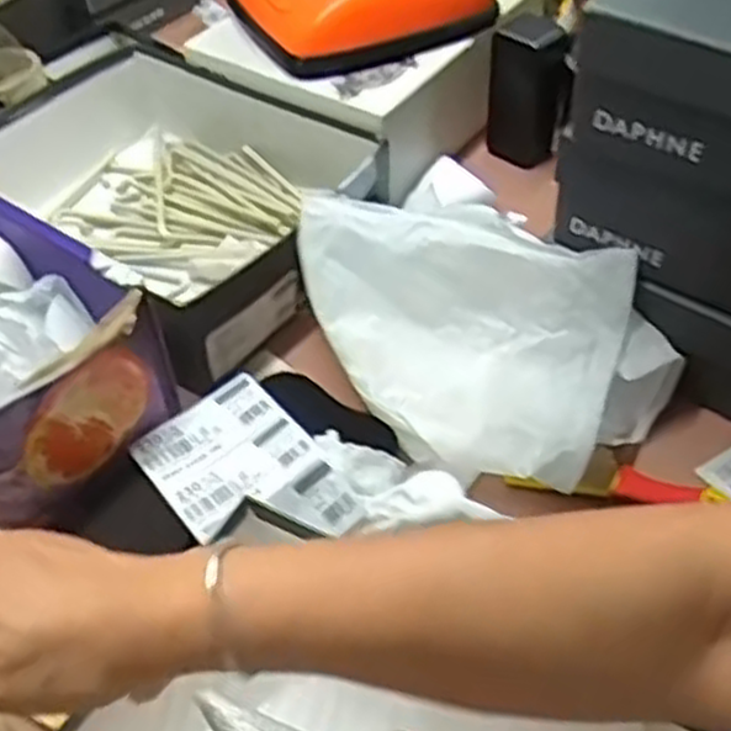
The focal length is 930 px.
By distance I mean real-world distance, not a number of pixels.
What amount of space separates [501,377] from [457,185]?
240 millimetres

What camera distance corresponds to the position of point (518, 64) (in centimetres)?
85.0

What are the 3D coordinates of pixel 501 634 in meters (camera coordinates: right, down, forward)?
(0.050, 0.098, 0.333)

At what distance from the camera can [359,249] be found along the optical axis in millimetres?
693

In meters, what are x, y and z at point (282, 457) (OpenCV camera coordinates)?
(-0.056, 0.063, 0.641)

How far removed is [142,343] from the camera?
24.88 inches

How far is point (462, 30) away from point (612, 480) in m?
0.447

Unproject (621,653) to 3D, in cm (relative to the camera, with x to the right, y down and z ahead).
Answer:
(9.1, 10.3, 32.2)

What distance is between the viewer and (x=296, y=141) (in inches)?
34.08

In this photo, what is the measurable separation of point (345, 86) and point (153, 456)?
36.6 centimetres

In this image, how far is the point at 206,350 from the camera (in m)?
0.717

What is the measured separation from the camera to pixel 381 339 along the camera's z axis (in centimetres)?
69.0

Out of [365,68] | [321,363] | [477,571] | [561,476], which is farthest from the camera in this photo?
[365,68]

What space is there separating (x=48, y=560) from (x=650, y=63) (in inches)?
16.64

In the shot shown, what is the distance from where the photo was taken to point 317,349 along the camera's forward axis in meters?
0.748

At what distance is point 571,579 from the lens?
1.067ft

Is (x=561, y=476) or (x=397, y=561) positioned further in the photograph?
(x=561, y=476)

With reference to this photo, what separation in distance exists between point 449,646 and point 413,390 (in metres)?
0.351

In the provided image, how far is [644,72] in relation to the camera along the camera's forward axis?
55.1 cm

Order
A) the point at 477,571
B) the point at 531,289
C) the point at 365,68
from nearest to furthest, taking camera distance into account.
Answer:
the point at 477,571
the point at 531,289
the point at 365,68

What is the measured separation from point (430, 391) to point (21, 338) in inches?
10.93

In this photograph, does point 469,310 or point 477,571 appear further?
point 469,310

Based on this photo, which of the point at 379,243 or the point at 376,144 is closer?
the point at 379,243
